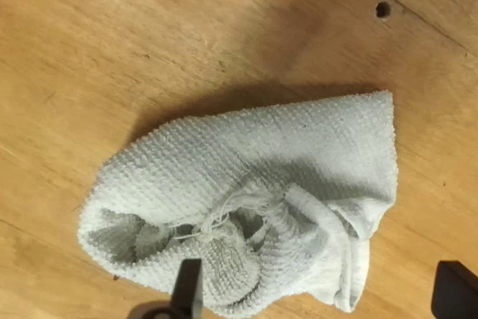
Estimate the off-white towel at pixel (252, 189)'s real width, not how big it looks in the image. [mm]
136 millimetres or so.
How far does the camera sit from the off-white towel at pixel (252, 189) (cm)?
Its depth is about 27.6 centimetres.
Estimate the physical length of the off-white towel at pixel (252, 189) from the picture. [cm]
21.2 centimetres, roughly.
